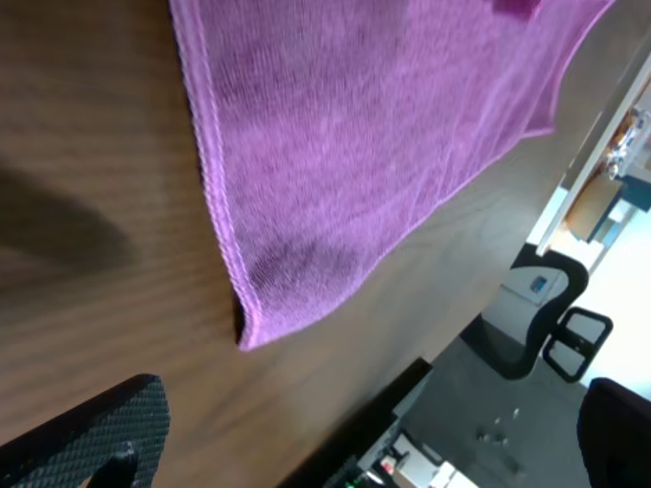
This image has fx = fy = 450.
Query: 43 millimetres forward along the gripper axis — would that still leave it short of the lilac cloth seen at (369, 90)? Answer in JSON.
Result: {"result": true}
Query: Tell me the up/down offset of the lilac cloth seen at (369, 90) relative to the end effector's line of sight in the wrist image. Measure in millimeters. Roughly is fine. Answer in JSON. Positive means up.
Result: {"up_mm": 51}
